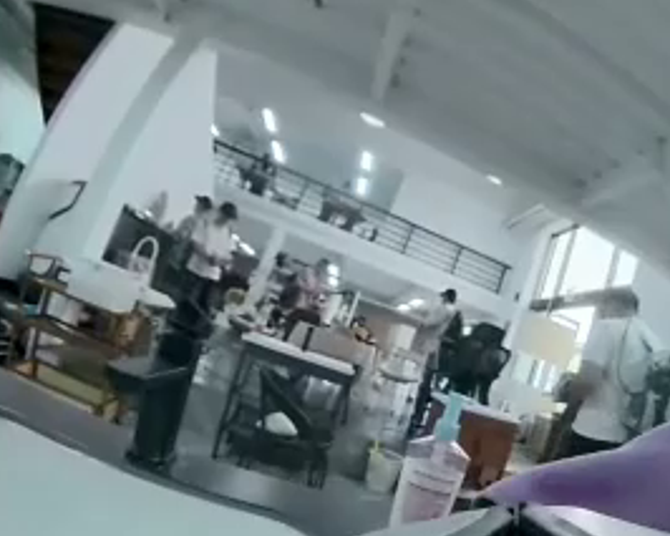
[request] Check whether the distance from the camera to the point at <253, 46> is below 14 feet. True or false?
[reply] True.
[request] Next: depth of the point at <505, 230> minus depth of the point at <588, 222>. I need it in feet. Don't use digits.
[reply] Nine feet.
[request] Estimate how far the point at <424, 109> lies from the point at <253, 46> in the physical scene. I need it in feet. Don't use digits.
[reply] Five feet.
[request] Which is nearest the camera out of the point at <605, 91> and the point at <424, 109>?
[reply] The point at <605, 91>.
